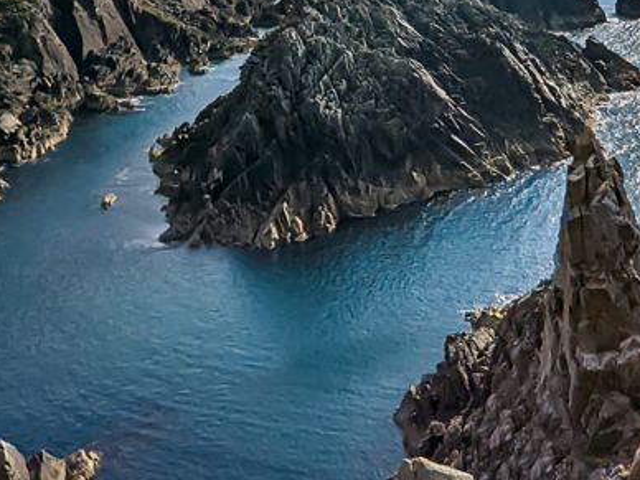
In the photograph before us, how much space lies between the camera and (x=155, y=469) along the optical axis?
217 feet

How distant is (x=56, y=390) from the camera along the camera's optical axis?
77.3 metres

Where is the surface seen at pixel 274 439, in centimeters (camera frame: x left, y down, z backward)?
(285, 1342, -6938)

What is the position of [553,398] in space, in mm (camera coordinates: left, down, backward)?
(-12759, 8629, -55168)

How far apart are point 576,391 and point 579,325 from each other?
3435 mm

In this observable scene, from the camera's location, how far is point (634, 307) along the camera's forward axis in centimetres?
5280

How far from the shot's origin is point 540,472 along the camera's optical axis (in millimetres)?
52643

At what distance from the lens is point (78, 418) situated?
240ft

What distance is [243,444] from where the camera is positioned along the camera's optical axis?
6890cm

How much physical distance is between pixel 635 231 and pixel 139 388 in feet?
130

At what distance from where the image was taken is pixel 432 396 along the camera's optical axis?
69.0m

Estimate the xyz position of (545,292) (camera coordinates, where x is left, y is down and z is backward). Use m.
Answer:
(-13.85, 3.27, -62.30)

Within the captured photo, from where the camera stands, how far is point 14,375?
7987cm

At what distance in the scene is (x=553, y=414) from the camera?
5452cm
